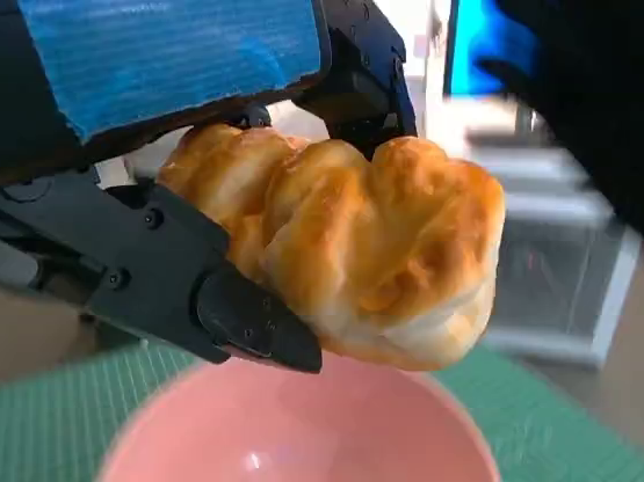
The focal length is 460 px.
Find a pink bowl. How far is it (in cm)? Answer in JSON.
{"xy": [236, 421], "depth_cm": 29.7}
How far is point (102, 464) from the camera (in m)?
0.328
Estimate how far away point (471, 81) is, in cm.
113.8
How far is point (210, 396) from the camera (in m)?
0.288
